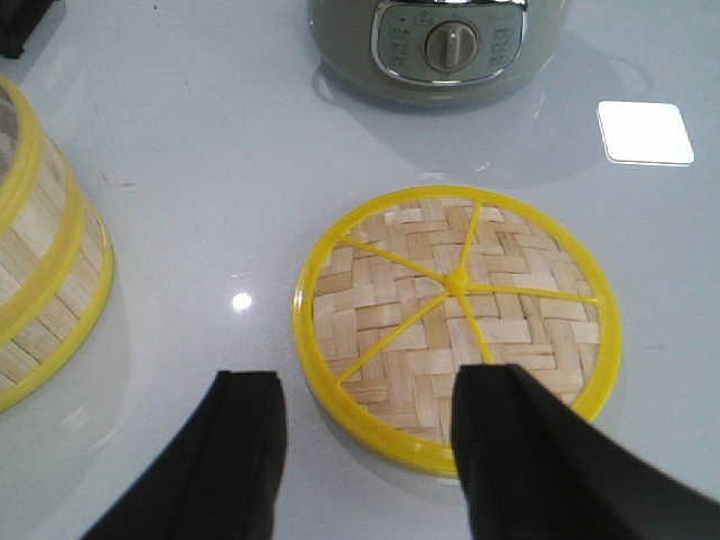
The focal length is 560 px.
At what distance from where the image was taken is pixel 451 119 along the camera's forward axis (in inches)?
20.75

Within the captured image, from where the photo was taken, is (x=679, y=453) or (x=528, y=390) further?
(x=679, y=453)

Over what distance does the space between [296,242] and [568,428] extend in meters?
0.372

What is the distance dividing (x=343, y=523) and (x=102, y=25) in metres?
0.577

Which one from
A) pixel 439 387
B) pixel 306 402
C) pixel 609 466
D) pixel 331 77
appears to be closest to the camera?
pixel 609 466

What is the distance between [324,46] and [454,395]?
0.467 m

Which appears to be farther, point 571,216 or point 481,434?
point 571,216

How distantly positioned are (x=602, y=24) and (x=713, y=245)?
0.989 ft

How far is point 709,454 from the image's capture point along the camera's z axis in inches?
13.88

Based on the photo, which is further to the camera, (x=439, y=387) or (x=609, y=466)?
(x=439, y=387)

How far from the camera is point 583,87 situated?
1.812ft

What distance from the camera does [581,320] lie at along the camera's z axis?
378 mm

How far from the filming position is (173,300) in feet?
1.364

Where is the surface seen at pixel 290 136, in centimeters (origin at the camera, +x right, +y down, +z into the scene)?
(-6.5, -12.4, 51.5)

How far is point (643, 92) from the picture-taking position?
0.547 m

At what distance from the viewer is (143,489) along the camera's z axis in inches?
3.08

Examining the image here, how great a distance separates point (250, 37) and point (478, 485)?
601 millimetres

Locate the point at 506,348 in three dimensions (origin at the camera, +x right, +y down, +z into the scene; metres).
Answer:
(0.093, 0.049, 0.357)

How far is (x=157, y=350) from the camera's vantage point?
39.3 centimetres

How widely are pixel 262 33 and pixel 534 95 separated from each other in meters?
0.298

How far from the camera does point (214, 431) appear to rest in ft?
0.299

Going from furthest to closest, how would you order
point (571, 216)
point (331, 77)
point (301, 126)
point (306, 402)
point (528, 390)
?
point (331, 77)
point (301, 126)
point (571, 216)
point (306, 402)
point (528, 390)

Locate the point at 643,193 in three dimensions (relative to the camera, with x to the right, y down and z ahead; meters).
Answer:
(0.239, -0.065, 0.474)
